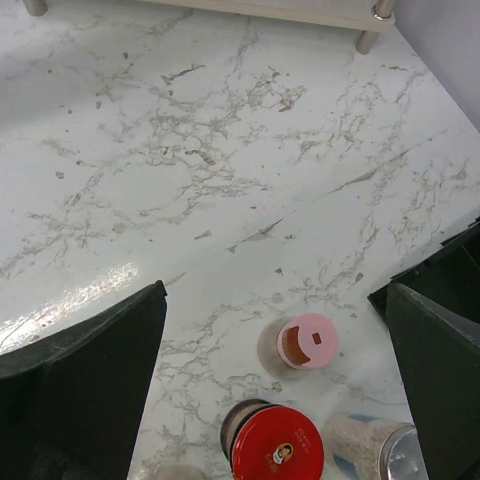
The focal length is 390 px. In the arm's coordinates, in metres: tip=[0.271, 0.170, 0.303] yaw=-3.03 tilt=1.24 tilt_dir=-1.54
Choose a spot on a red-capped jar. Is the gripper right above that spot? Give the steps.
Red-capped jar: pixel (269, 440)
Where the gripper would land: (213, 357)
Error right in the image ≈ 0.031 m
Error up in the image ≈ -0.067 m
Image right, in the arm's axes = (cos(yaw), sin(yaw)) = (cos(-3.03), sin(-3.03)) = (-0.994, -0.111)
Image up, in the arm's axes = (-sin(yaw), cos(yaw)) = (0.111, -0.994)
Move = error right × image right + error up × image up = 0.031 × (-0.994, -0.111) + (-0.067) × (0.111, -0.994) = (-0.038, 0.063) m
Goal = tip + move = (0.271, 0.170) + (-0.038, 0.063) = (0.233, 0.233) m
Distance to move = √((-0.038)² + 0.063²) = 0.074 m
Lined up (within 0.02 m)? 0.074 ≥ 0.02, so no
